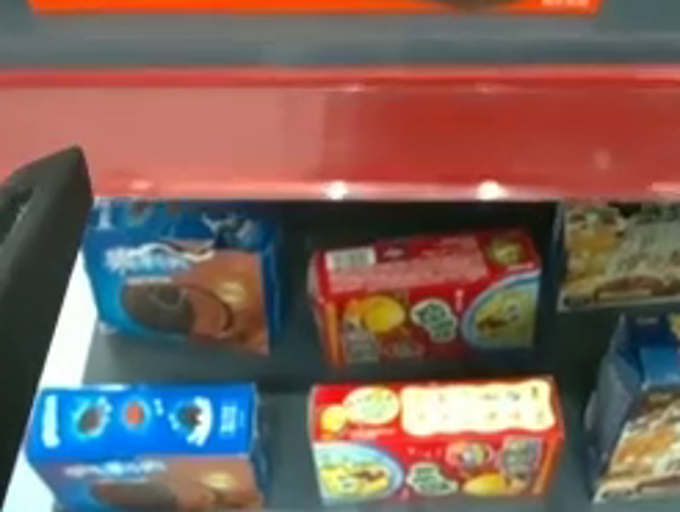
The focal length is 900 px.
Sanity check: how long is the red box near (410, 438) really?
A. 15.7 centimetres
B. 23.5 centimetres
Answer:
A
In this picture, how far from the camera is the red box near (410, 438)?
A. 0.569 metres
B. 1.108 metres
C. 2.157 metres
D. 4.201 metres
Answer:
A
